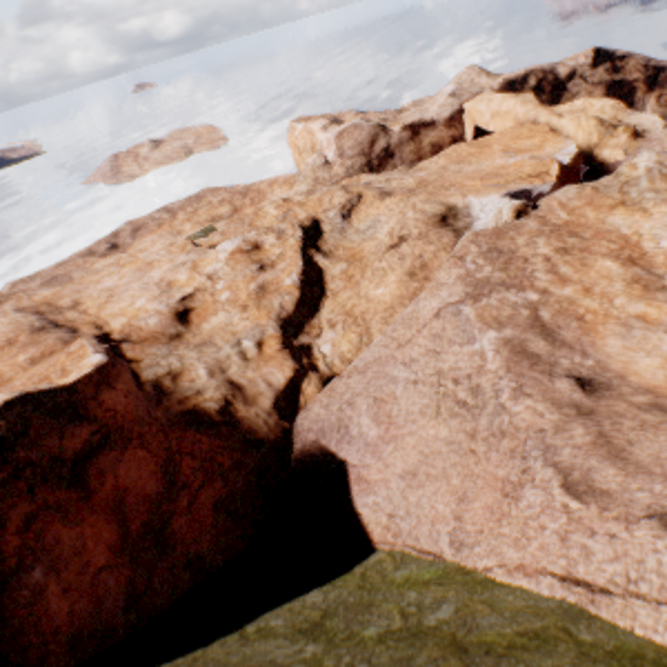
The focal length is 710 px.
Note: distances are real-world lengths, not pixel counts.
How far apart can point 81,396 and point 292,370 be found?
1354 centimetres

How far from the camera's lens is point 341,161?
234ft

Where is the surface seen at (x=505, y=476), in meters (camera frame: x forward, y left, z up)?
(22.82, -5.34, -4.23)

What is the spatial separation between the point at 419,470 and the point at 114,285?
30.2 meters

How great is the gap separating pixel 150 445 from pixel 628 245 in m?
23.4

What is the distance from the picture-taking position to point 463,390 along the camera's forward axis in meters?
26.9

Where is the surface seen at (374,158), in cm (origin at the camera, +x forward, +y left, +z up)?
(7129, -426, 1825)

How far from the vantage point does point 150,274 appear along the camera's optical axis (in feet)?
162

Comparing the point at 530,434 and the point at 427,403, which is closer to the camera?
the point at 530,434

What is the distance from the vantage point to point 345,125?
236 feet

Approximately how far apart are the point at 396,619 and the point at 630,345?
13.5m

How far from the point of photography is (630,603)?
1759cm

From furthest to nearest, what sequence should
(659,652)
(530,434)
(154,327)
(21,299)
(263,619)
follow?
(21,299) → (154,327) → (530,434) → (263,619) → (659,652)

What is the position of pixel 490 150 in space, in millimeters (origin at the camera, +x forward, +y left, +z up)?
(57504, -13125, 15527)

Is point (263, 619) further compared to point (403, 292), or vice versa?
point (403, 292)

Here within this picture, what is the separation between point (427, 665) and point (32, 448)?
1200 centimetres

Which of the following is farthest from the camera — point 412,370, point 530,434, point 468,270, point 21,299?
point 21,299

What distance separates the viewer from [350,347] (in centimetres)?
3750

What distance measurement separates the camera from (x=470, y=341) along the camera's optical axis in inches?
1108

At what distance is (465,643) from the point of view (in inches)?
686

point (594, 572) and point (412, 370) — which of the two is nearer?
point (594, 572)

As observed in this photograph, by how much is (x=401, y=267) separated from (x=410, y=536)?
60.6 feet

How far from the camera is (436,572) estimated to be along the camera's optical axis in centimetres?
2160
